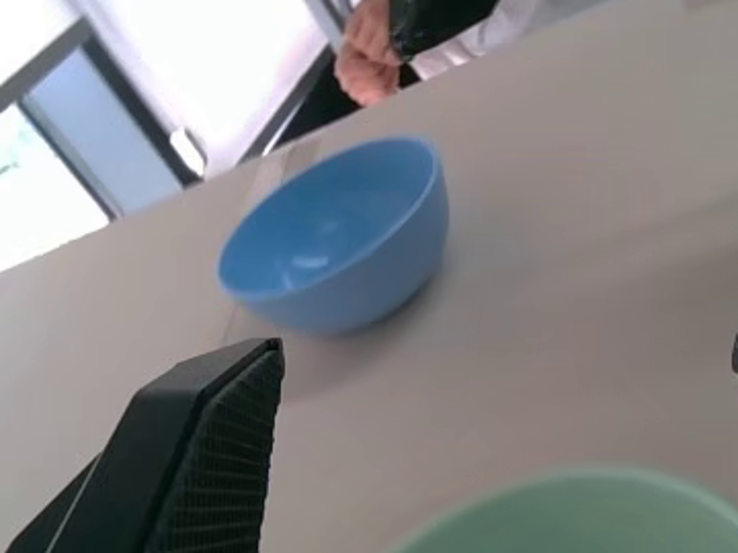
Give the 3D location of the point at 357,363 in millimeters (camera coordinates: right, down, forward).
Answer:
(-5, 43, 399)

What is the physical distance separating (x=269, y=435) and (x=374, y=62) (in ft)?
2.491

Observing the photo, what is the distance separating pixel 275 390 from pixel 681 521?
12.4 cm

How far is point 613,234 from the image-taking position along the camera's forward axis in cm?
36.7

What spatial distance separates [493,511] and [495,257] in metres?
0.205

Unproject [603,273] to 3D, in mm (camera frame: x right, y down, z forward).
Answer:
(104, -1, 351)

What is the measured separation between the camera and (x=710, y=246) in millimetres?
327

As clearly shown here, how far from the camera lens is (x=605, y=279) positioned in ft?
1.140

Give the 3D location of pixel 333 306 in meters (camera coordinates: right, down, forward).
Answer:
(-0.016, 0.014, 0.380)

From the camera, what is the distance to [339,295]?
0.377 m

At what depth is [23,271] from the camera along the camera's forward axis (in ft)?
2.754

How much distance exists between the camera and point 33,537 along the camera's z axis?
2.58 inches

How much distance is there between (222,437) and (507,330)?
0.289 meters

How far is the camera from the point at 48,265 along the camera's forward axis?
31.84 inches

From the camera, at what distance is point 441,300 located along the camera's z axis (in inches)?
15.71

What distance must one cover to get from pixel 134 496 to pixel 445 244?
13.20 inches

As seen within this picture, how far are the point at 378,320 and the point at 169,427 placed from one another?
34.1 cm

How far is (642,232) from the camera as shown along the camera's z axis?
35.7cm
